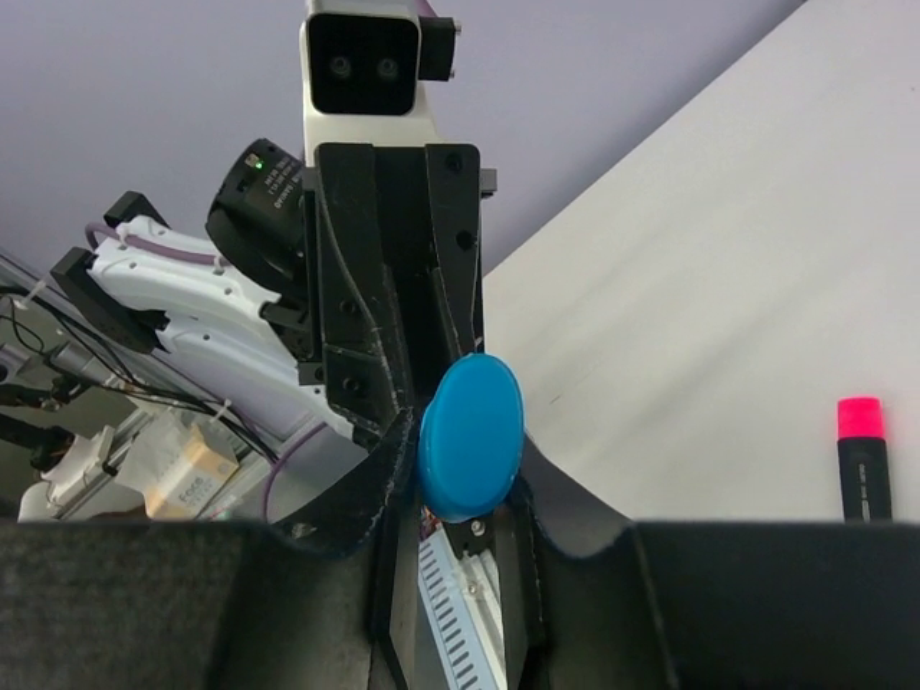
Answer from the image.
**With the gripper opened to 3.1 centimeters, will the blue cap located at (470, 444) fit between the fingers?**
yep

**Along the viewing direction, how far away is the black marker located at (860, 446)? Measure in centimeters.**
37.4

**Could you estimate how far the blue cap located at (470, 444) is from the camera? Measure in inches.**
3.7

